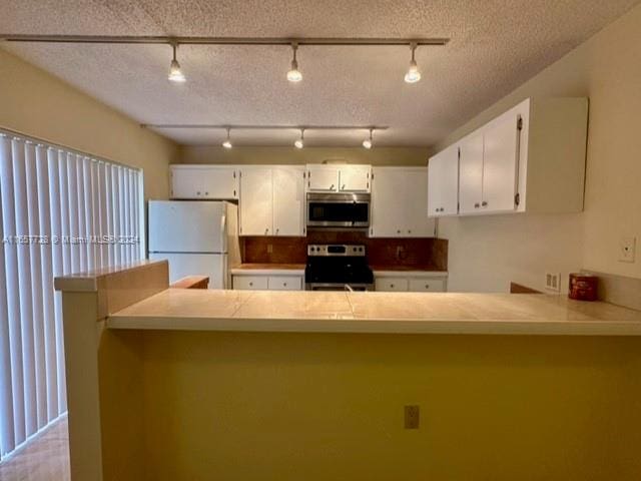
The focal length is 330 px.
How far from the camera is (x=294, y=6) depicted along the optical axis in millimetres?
1479

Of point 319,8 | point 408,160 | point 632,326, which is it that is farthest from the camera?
point 408,160

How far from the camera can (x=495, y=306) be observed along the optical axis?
149 centimetres

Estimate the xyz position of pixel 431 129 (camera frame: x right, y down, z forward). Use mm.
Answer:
(1165, -1165, 3426)

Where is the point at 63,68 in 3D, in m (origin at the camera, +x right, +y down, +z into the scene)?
(-1.66, -1.11, 2.11)

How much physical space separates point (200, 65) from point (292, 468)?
236cm

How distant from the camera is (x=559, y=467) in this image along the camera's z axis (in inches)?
62.9

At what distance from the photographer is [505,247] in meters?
2.53

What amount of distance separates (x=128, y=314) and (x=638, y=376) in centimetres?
226

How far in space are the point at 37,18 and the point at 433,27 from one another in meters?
1.95

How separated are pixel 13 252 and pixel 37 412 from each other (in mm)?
1099

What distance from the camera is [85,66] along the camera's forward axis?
6.81 ft

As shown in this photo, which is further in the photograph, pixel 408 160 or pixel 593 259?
pixel 408 160

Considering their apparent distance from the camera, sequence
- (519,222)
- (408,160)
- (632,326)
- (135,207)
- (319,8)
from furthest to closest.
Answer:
(408,160)
(135,207)
(519,222)
(319,8)
(632,326)

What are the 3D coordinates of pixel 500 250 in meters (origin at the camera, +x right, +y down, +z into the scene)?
(1.44, 0.08, 2.61)

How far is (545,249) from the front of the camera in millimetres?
2057

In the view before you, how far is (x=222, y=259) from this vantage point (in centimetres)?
350

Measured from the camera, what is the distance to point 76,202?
2479mm

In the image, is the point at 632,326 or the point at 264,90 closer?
the point at 632,326

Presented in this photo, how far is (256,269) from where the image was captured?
3846mm

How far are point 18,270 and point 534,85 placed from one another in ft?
11.5

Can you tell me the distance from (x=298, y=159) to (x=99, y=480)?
3.64 m

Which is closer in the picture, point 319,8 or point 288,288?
point 319,8
